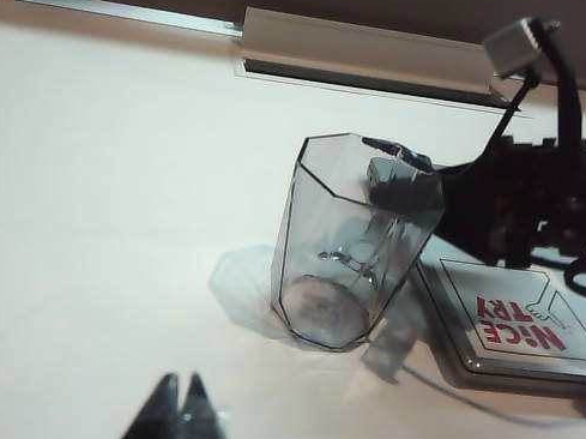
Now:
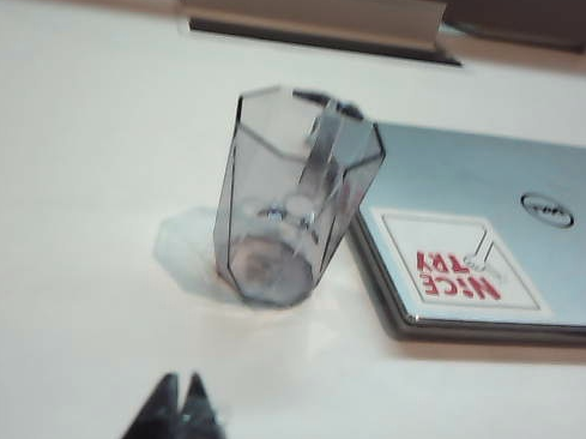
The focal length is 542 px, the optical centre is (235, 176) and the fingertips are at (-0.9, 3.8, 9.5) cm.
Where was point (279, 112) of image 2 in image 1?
[347, 158]
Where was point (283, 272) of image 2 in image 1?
[338, 314]
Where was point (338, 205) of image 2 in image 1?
[398, 251]
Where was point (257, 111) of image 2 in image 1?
[323, 156]
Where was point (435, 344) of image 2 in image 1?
[496, 393]
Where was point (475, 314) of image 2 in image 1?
[538, 364]
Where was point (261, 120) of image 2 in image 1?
[323, 164]
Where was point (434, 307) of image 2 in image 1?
[496, 355]
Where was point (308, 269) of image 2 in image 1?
[364, 312]
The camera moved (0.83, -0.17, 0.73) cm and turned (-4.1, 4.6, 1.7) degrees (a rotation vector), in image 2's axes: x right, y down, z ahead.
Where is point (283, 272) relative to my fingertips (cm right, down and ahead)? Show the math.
Same point in image 1: (338, 314)
Lens distortion: small
Without the rotation = (338, 314) rotated by (4.1, -4.6, -1.7) degrees = (296, 270)
Shift in x = 296 - 283 = 13 px
Pixels from centre = 296 - 235 = 61 px
Depth = (focal length · move right - pixels from centre · move ahead) / shift = (542 · 0.83 - 61 · 0.73) / 13 = (449.86 - 44.53) / 13 = 405.33 / 13 = 31.2 cm
Right of the camera = (x - centre x) · depth / focal length = (283 - 235) · 31.2 / 542 = 2.8 cm
Down from the camera = (y - centre y) · depth / focal length = (272 - 176) · 31.2 / 542 = 5.5 cm
Offset = (right, down, depth) - fingertips = (2.8, 5.5, 31.2) - (-0.9, 3.8, 9.5) = (3.7, 1.7, 21.7) cm
If I closed now, would that point be between the fingertips? no
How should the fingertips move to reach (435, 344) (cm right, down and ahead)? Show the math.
Same point in image 1: (496, 393)
Lens distortion: small
Without the rotation = (496, 393) rotated by (4.1, -4.6, -1.7) degrees = (444, 336)
Shift in x = 444 - 435 = 9 px, too small to triangulate
Estimated depth ≈ 31.0 cm
Right of the camera ≈ 11.3 cm
Down from the camera ≈ 9.5 cm
Offset = (right, down, depth) - fingertips = (11.3, 9.5, 31.0) - (-0.9, 3.8, 9.5) = (12.2, 5.7, 21.5) cm
If I closed now, would that point be between the fingertips? no
